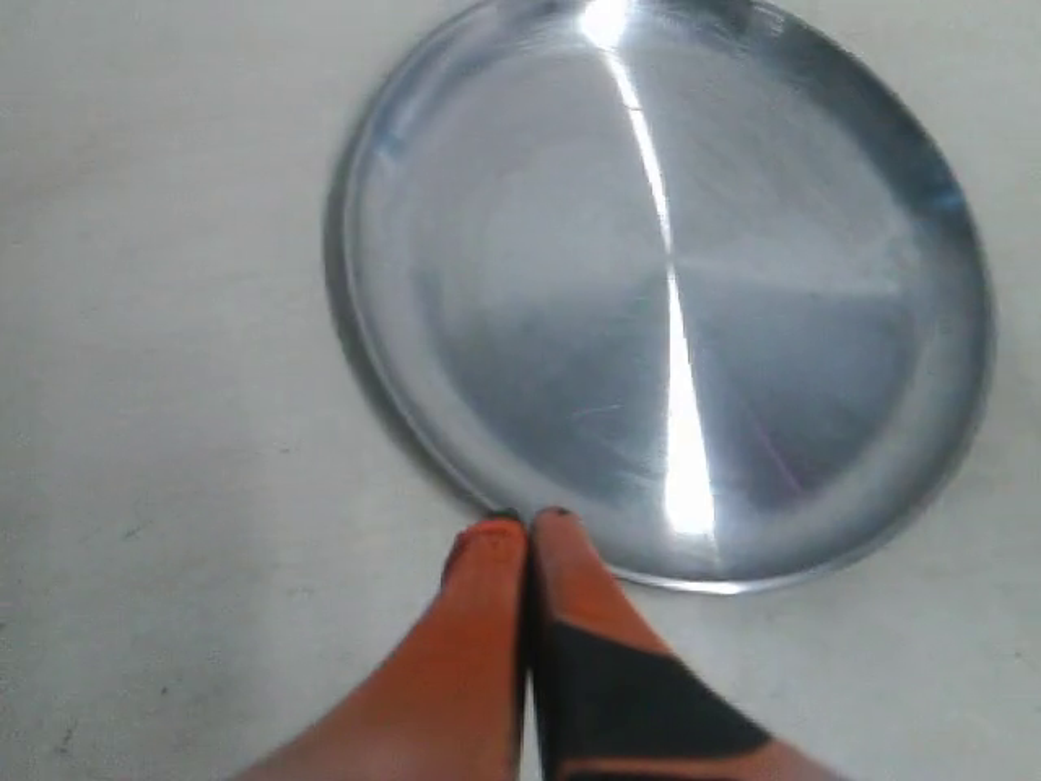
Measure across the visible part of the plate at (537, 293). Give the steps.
Physical size ≈ 25.4 cm
Edge pixels: (331, 296), (989, 296)
Size in the image = 989 - 331 = 658 px
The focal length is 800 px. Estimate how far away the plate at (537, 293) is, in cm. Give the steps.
Distance = focal length · physical size / size in the image = 800 · 25.4 / 658 = 30.9 cm
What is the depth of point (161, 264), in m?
0.28
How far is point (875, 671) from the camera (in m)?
0.27
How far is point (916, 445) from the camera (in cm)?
30.0
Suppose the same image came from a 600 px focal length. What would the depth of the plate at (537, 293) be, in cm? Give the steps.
Distance = focal length · physical size / size in the image = 600 · 25.4 / 658 = 23.2 cm
